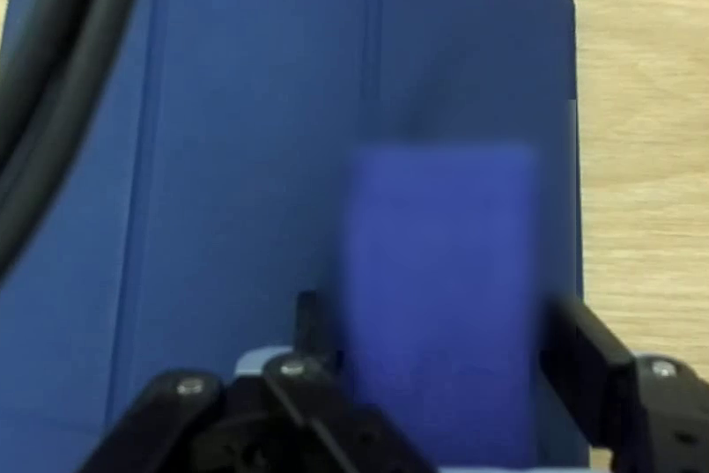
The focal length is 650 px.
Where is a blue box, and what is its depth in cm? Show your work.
Pixel: (444, 307)
Edges: (343, 304), (535, 305)
Size in the image = sqrt((535 - 343)^2 + (305 - 304)^2) = 192 px
True size: about 4.7 cm
Depth = focal length * true size / size in the image = 650 * 4.7 / 192 = 15.9 cm
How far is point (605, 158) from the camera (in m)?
0.216
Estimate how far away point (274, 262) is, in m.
0.208
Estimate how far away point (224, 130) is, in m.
0.218
